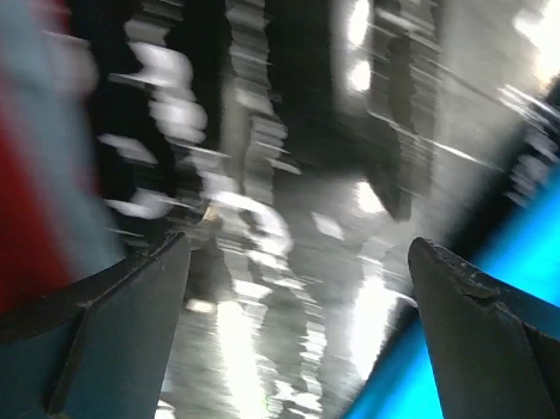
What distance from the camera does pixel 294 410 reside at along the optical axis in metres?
0.215

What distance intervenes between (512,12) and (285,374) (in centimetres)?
16.0

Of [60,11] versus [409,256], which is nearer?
[60,11]

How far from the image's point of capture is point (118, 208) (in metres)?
0.158

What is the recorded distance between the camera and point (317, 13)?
0.124 metres

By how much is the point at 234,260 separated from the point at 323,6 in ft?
0.298

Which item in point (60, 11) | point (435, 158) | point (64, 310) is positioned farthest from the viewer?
point (435, 158)

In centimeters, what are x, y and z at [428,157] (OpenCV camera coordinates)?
(4.7, -1.7, 14.6)

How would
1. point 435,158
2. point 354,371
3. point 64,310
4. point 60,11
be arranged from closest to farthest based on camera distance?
point 64,310
point 60,11
point 435,158
point 354,371

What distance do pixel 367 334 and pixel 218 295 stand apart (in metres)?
0.062

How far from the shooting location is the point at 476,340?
0.094 meters

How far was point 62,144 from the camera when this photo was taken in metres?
0.146

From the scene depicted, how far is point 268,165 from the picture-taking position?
14.9cm

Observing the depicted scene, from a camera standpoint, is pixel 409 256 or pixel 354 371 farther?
pixel 354 371

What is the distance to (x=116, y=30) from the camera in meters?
0.127

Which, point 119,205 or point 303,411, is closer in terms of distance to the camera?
point 119,205

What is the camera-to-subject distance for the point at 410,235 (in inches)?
6.41

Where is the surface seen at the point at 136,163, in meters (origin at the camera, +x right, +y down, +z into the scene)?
(-0.045, -0.015, 0.149)

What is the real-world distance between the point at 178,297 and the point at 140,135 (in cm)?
5.0

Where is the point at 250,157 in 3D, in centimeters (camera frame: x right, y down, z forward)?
(-0.9, -1.6, 14.7)

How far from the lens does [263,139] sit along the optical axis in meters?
0.144

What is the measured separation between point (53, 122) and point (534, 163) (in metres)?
0.151

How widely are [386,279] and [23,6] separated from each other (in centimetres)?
14.3
